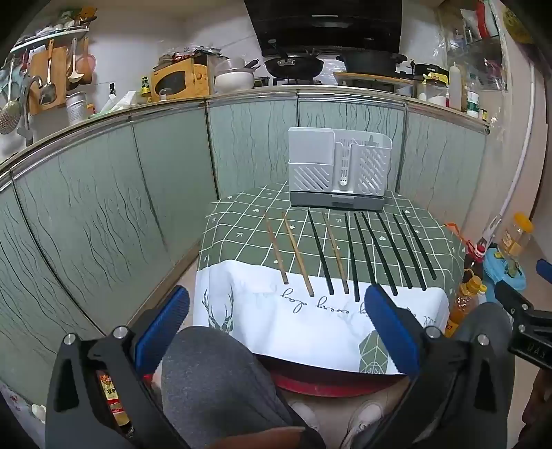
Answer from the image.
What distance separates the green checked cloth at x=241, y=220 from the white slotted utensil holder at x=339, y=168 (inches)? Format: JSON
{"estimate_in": 10.0}
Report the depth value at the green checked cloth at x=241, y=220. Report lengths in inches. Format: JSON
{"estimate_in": 18.6}
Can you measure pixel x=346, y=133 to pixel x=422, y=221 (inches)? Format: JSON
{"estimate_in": 11.6}
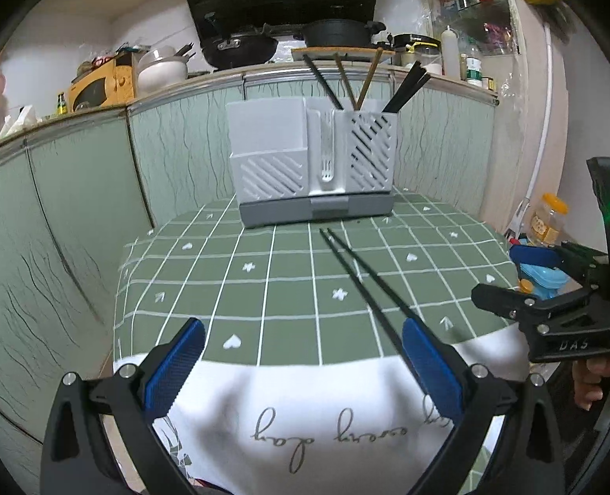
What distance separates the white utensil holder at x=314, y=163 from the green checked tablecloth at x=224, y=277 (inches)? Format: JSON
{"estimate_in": 7.6}
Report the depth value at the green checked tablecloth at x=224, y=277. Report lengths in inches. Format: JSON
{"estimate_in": 10.1}
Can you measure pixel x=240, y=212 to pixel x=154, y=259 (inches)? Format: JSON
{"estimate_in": 5.5}
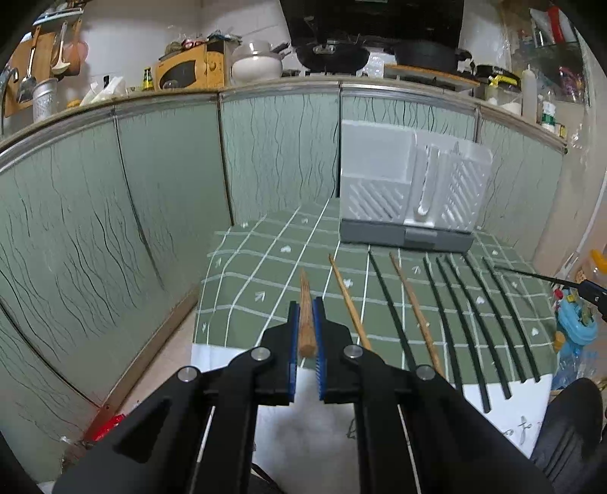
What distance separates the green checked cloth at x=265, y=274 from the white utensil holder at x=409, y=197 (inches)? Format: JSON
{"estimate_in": 9.3}
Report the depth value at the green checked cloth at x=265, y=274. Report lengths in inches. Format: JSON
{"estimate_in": 12.0}
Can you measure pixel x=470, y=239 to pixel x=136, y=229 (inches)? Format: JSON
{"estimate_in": 30.0}
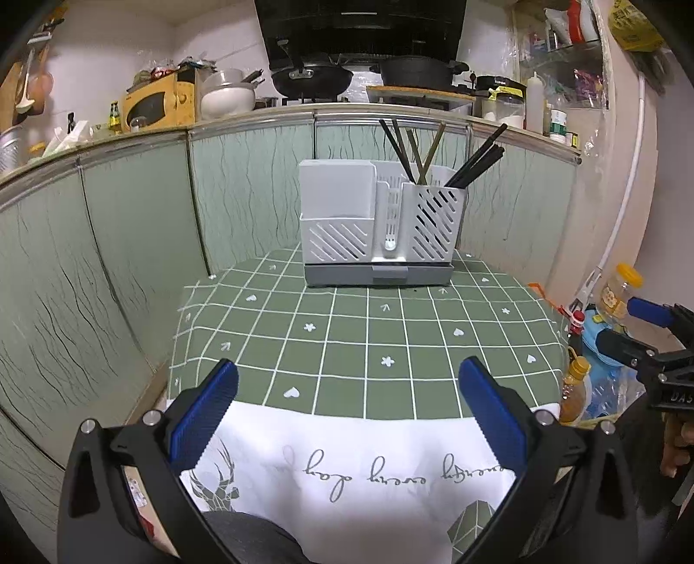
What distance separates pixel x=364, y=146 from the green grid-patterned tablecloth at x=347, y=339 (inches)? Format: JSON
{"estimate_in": 23.5}
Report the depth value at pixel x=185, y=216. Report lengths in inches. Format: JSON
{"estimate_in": 30.8}
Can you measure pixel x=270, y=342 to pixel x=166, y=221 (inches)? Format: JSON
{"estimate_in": 26.2}
